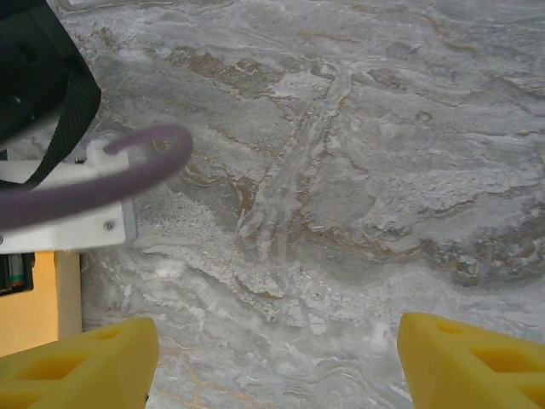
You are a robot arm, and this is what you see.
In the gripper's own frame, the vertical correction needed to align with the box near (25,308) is 3.7 inches down.
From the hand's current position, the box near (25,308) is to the left.
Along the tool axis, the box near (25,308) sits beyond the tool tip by 4.4 inches.
